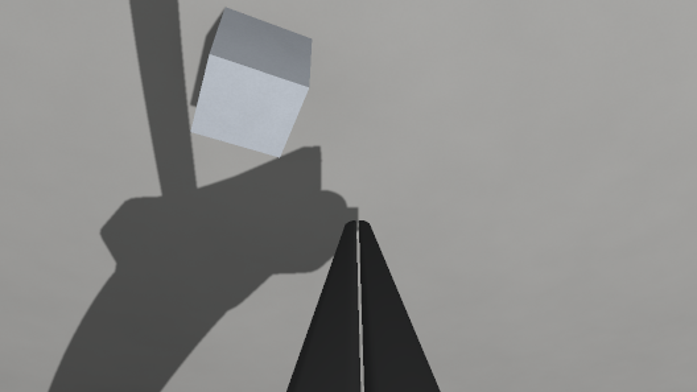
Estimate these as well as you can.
- What distance separates the block at (x=252, y=83) from the camera? Measure in cm. Number only.
= 15
- How far from the camera would you say point (x=460, y=152) is? Measure in cm. Number only.
= 21
- Give the depth of point (x=308, y=128) relative to the camera. Measure in cm. Number only.
= 20
- depth of point (x=622, y=7)
Measure in cm. Number only.
= 17
- Q: distance between the block at (x=252, y=83) and point (x=126, y=180)? Measure in cm. Number only.
= 10
- Say which is nearer to the lens: point (x=185, y=148) or point (x=665, y=1).
= point (x=665, y=1)
- How much is the distance from point (x=665, y=1) to point (x=308, y=128)? Measure in cm. Number only.
= 13
